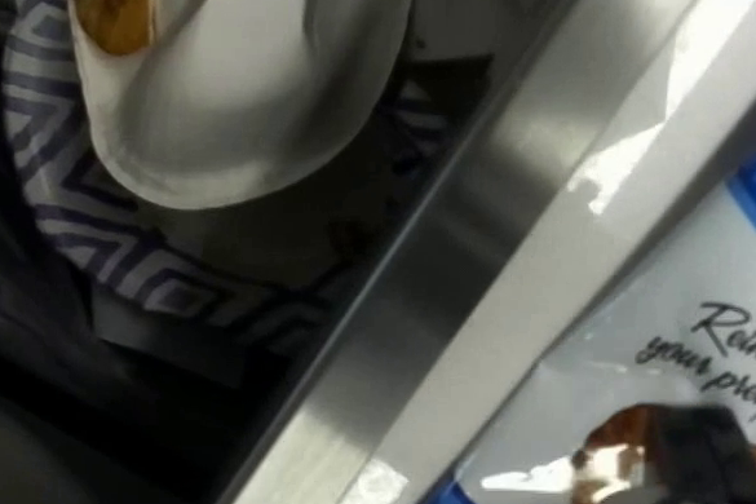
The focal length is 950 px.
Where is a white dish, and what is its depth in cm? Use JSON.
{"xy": [231, 107], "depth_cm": 28.7}
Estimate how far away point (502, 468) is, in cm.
17.7
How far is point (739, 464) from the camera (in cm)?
14.4
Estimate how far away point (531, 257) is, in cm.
17.2
